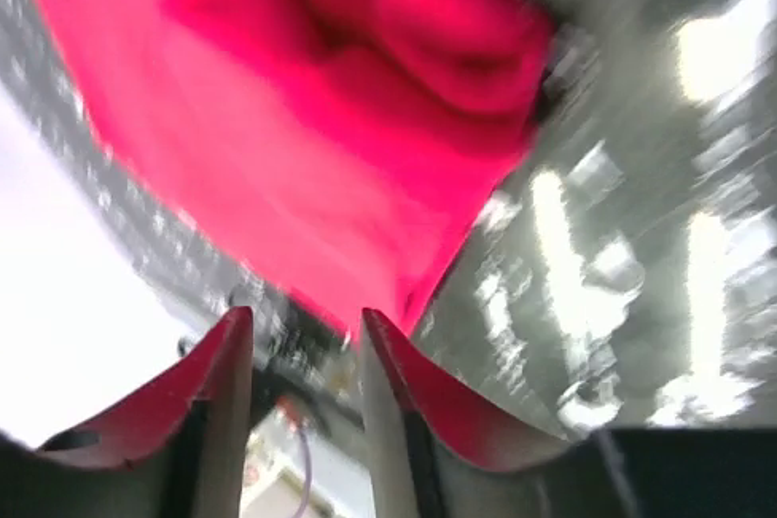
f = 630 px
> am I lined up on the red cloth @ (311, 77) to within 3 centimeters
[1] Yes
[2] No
1
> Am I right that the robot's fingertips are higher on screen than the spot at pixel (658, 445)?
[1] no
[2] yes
2
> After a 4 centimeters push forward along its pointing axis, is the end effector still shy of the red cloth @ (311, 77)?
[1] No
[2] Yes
2
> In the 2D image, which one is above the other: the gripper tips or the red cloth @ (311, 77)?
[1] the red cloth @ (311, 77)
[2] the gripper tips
1
